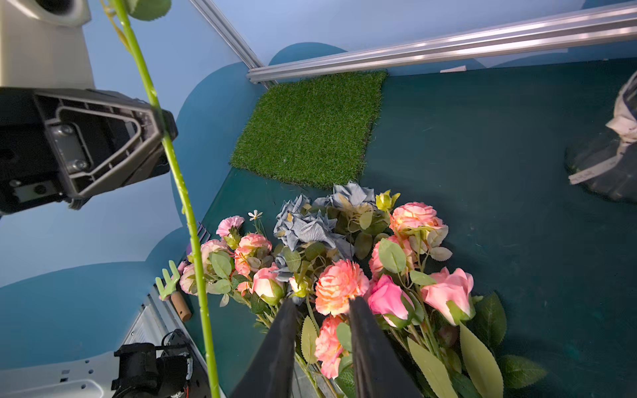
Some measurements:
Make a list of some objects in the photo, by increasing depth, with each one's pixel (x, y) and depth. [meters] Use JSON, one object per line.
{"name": "pink rose", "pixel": [456, 287], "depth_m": 0.275}
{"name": "pink rose", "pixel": [328, 349], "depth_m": 0.275}
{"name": "pink rose", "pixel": [385, 298], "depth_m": 0.282}
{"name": "pink rose", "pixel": [342, 281], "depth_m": 0.283}
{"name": "pink rose", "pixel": [376, 267], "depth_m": 0.324}
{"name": "pink rose", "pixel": [411, 215], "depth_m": 0.329}
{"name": "yellow flower bud", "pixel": [385, 202], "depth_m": 0.365}
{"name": "pink rose", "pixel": [265, 285], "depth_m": 0.379}
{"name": "pink rose", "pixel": [248, 244], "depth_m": 0.455}
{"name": "pink rose", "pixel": [212, 246], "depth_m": 0.513}
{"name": "pink rose", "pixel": [224, 227], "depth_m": 0.553}
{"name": "green artificial grass mat", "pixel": [316, 132], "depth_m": 0.603}
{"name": "green garden hand rake", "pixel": [170, 287], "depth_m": 0.611}

